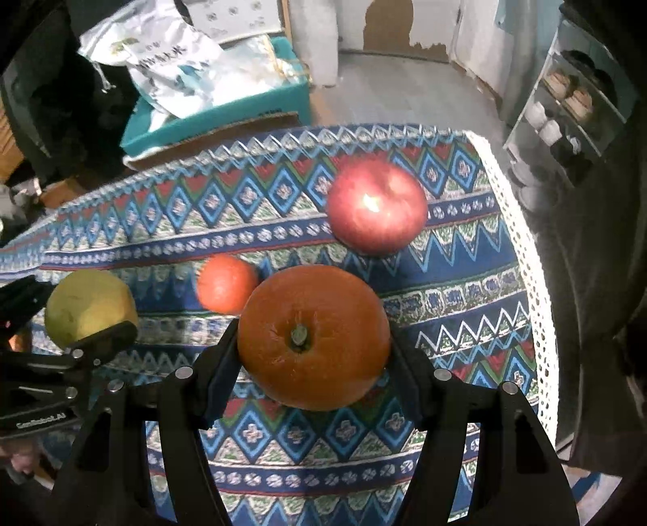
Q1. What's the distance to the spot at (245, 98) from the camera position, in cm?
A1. 31.9 centimetres

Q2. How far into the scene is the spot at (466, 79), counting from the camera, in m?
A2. 0.960 metres

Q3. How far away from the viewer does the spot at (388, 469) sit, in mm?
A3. 132 millimetres

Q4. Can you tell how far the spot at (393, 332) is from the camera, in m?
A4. 0.098 metres

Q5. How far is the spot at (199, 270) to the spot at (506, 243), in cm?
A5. 27.7 centimetres

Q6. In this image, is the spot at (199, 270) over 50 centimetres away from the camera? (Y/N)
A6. N

